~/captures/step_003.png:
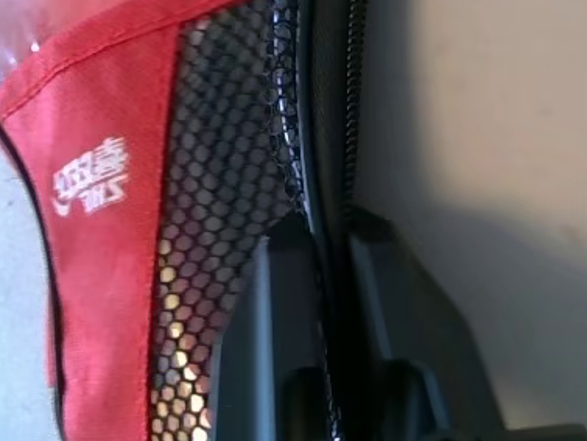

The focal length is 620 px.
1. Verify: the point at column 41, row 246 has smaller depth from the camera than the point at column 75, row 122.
No.
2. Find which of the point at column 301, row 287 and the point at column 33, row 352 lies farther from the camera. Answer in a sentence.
Of the point at column 301, row 287 and the point at column 33, row 352, the more remote from the camera is the point at column 33, row 352.
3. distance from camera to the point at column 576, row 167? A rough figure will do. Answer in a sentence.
Looking through the camera, the point at column 576, row 167 is about 0.11 metres away.
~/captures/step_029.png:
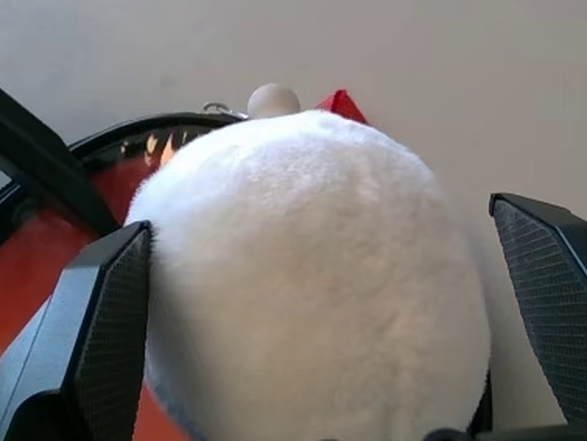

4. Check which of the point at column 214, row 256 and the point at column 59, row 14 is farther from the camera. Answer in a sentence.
Between the point at column 214, row 256 and the point at column 59, row 14, the one lying at greater depth is the point at column 59, row 14.
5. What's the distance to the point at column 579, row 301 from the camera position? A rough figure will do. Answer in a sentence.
The point at column 579, row 301 has a depth from the camera of 0.09 metres.
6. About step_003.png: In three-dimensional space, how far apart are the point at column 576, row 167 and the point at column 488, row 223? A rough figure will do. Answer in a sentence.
The direct distance between the point at column 576, row 167 and the point at column 488, row 223 works out to 0.02 metres.
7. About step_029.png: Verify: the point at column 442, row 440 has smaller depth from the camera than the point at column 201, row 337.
Yes.
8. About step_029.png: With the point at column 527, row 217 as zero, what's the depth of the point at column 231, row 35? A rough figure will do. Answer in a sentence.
The offset in depth of the point at column 231, row 35 relative to the point at column 527, row 217 is 0.13 metres.
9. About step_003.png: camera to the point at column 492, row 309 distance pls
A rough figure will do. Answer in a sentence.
Judging by eye, the point at column 492, row 309 is 0.13 metres from the camera.
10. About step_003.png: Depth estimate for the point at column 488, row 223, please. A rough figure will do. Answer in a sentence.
From the lens, the point at column 488, row 223 is about 0.13 metres away.
